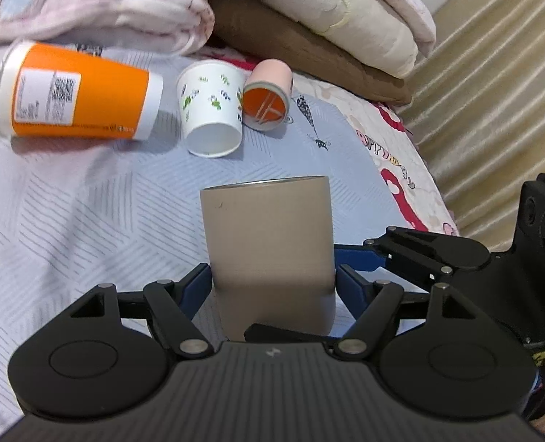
(1) Can you estimate how far the grey-blue patterned bedsheet at 87,199 is from the white patterned paper cup at 210,109?
a. 33 mm
b. 125 mm
c. 17 mm
d. 65 mm
Solution: b
(2) Report the depth value at the point at 485,172.
a. 486 mm
b. 735 mm
c. 322 mm
Solution: b
(3) Guess how far the grey-blue patterned bedsheet at 87,199 is from the lens.
a. 288 mm
b. 163 mm
c. 52 mm
d. 92 mm
Solution: b
(4) Find the distance between the beige curtain at 486,109 and the camera.
a. 746 mm
b. 1259 mm
Solution: a
(5) The big orange cup at 76,94 and the beige curtain at 486,109: distance?
a. 140 mm
b. 589 mm
c. 1208 mm
d. 287 mm
Solution: c
(6) How far from the tan metal cup at 268,246 is the point at 486,138?
a. 1065 mm
b. 532 mm
Solution: a
